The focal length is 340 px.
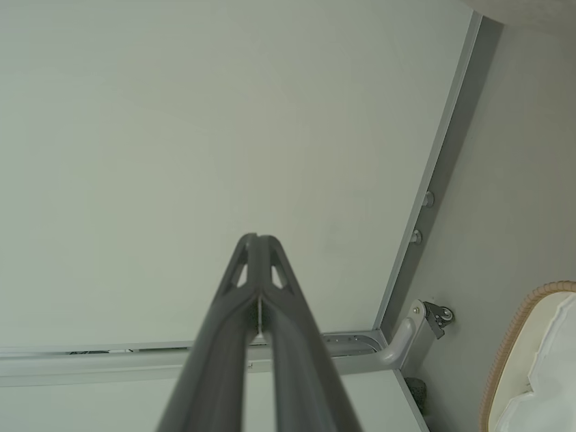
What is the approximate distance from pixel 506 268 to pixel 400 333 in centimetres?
27.1

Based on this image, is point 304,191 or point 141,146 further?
point 304,191

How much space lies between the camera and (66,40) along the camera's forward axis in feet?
1.531

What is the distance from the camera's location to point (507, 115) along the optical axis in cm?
60.4

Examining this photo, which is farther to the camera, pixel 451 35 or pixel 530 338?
pixel 451 35

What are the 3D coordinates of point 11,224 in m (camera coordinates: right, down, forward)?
(-0.533, 0.017, 0.583)

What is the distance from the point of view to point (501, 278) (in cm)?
62.4

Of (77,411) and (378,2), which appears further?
(77,411)

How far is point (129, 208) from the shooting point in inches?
24.61

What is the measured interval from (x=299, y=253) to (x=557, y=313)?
1.503 feet

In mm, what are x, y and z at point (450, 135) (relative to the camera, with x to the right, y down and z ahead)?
(339, -170, 743)

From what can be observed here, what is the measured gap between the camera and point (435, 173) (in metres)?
0.797

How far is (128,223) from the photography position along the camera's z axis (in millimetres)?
641

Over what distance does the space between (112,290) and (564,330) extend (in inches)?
30.33

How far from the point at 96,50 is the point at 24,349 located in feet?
2.429

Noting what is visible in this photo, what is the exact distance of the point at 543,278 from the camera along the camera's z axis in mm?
546

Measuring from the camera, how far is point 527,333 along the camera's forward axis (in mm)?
416

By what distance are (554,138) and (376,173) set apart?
0.272 metres

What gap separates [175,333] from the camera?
814mm

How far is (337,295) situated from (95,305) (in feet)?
1.902

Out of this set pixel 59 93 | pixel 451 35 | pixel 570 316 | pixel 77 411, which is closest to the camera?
pixel 570 316

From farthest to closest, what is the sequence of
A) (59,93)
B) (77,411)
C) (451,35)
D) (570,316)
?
1. (77,411)
2. (451,35)
3. (59,93)
4. (570,316)

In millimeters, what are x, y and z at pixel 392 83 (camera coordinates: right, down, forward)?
(179, -228, 601)
